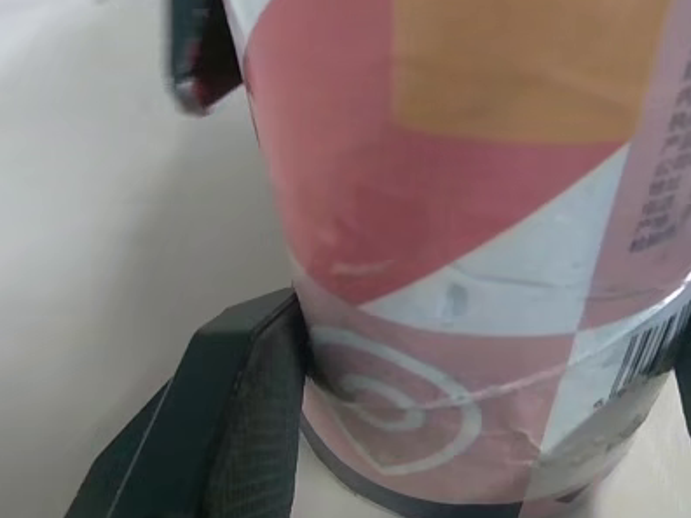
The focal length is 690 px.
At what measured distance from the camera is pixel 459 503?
9.4cm

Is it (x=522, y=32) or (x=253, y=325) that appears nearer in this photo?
(x=522, y=32)

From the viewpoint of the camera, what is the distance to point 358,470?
10.1 centimetres

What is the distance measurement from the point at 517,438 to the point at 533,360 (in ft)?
0.052

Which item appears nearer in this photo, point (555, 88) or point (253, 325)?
point (555, 88)

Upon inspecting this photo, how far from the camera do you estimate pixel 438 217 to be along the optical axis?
6.1 cm

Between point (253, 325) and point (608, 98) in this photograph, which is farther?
point (253, 325)

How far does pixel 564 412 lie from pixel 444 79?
0.145 ft

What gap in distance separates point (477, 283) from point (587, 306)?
0.012 meters

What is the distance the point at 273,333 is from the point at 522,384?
0.098ft

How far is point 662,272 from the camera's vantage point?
0.209 ft

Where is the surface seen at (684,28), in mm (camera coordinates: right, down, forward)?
(25, -17, 49)

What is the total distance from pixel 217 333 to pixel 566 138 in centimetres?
4.6

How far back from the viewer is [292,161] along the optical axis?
6.8cm

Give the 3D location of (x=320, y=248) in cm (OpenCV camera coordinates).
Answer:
(-0.2, -0.1, 7.2)

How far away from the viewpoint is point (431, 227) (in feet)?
0.201

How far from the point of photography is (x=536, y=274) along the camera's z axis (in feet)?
0.199

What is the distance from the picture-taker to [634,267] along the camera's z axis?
0.203ft

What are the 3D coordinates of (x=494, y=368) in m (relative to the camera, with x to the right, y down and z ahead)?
(0.016, 0.012, 0.071)

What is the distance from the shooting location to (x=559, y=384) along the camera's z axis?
7.4 cm
